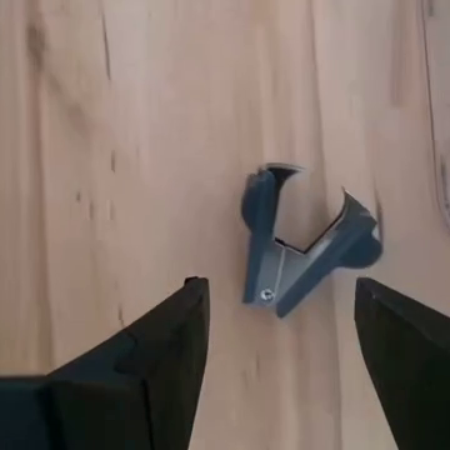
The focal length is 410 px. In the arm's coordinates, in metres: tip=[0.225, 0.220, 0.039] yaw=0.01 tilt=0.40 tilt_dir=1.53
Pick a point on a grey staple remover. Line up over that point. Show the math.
Grey staple remover: pixel (298, 266)
Going straight down, the gripper lands at: (273, 286)
Offset right in the image ≈ 0.009 m
Offset up in the image ≈ 0.008 m
Image right, in the arm's axes = (cos(yaw), sin(yaw)) = (cos(0.01), sin(0.01)) = (1.000, 0.010)
Image up, in the arm's axes = (-sin(yaw), cos(yaw)) = (-0.010, 1.000)
Move = offset right × image right + offset up × image up = 0.009 × (1.000, 0.010) + 0.008 × (-0.010, 1.000) = (0.009, 0.008) m
Target = tip + move = (0.225, 0.220) + (0.009, 0.008) = (0.234, 0.228) m
Length of the move = √(0.009² + 0.008²) = 0.012 m
Lined up before the move (within 0.02 m)? 0.012 < 0.02, so yes
